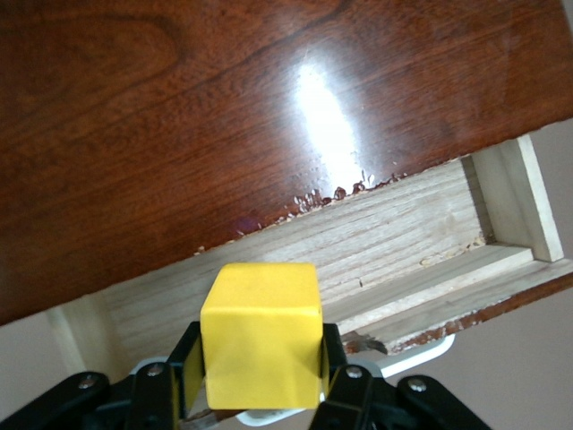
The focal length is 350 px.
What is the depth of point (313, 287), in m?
0.158
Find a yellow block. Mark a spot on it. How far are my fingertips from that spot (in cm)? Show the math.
Where the fingertips would meet: pixel (265, 342), depth ≈ 16.4 cm
Yellow block: pixel (261, 313), depth ≈ 13.7 cm
Ahead = object depth - fingertip depth = 13.7 - 16.4 = -2.7 cm
Right of the fingertips ≈ 0.0 cm
Down from the fingertips ≈ -2.1 cm
Total distance = √(ahead² + right² + down²) = √((-2.7)² + 0.0² + (-2.1)²) = 3.4 cm
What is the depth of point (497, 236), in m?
0.275
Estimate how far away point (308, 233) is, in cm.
26.5
